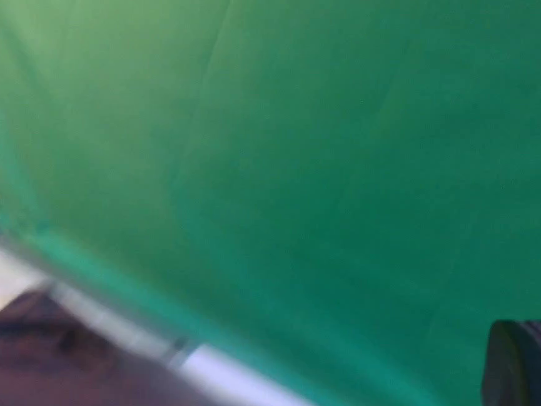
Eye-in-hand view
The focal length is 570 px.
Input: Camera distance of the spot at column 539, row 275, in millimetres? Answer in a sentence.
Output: The distance from the camera to the spot at column 539, row 275 is 570mm.
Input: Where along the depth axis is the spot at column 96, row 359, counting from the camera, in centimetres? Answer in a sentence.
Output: The distance between the lens and the spot at column 96, row 359 is 56.7cm.
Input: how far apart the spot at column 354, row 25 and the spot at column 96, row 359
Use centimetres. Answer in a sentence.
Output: distance from the spot at column 354, row 25 to the spot at column 96, row 359 is roughly 42.0cm
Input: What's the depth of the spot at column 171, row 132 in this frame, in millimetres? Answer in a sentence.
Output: The spot at column 171, row 132 appears at a camera distance of 663mm.
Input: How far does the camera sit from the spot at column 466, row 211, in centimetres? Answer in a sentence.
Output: The spot at column 466, row 211 has a depth from the camera of 57.4cm.
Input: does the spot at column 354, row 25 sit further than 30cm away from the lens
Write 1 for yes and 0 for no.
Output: 1
